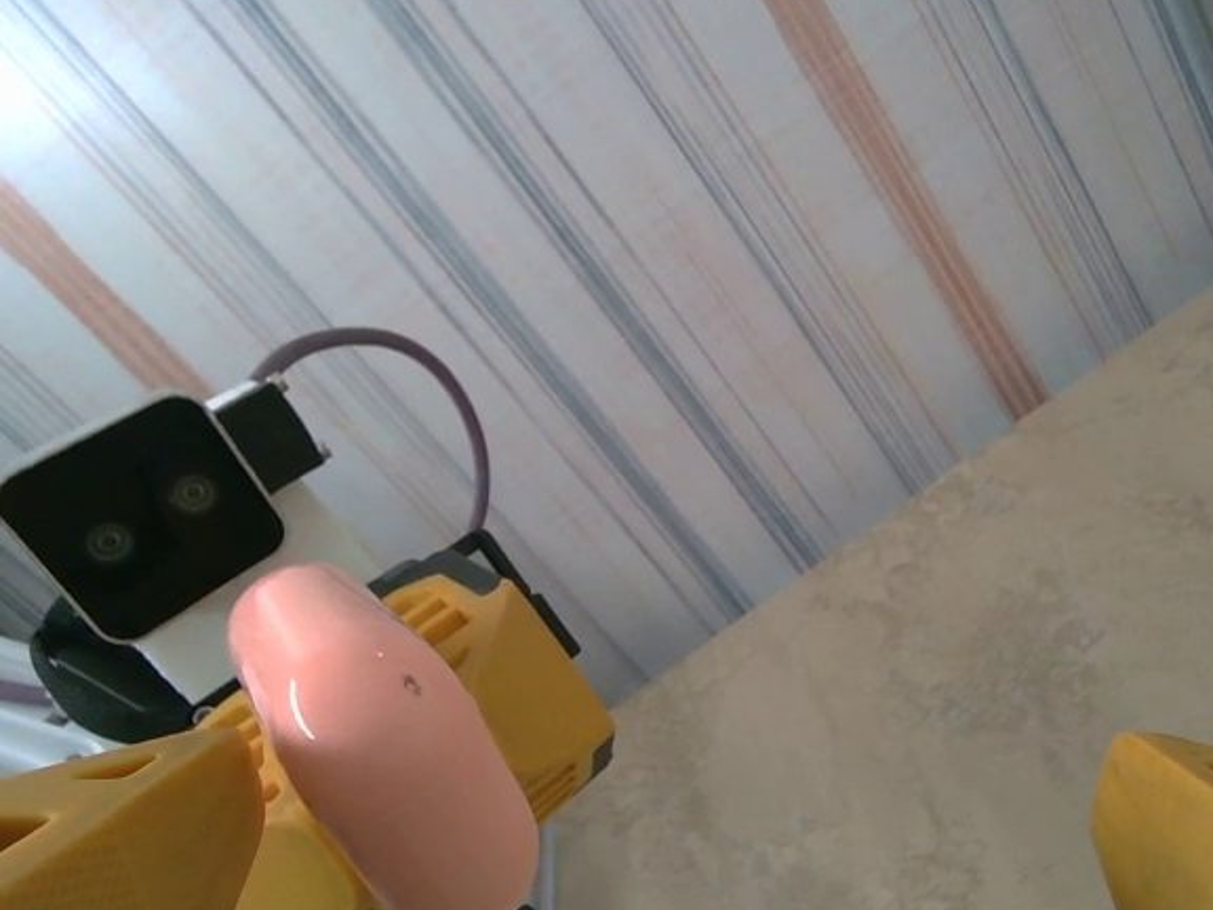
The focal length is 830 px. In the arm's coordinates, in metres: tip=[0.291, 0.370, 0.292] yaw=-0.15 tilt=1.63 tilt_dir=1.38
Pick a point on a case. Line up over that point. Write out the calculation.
Case: pixel (382, 753)
Spot straight below the gripper: below the picture
Error right in the picture: about -0.024 m
Error up in the picture: about -0.003 m
Picture right, in the arm's axes = (cos(yaw), sin(yaw)) = (cos(-0.15), sin(-0.15)) = (0.989, -0.149)
Picture up, in the arm's axes = (-sin(yaw), cos(yaw)) = (0.149, 0.989)
Move = error right * picture right + error up * picture up = -0.024 * (0.989, -0.149) + (-0.003) * (0.149, 0.989) = (-0.024, 0.001) m
Goal = tip + move = (0.291, 0.370) + (-0.024, 0.001) = (0.267, 0.371) m
Distance to move = sqrt((-0.024)^2 + 0.001^2) = 0.024 m
Already lined up (within 0.02 m)? 0.024 >= 0.02, so no
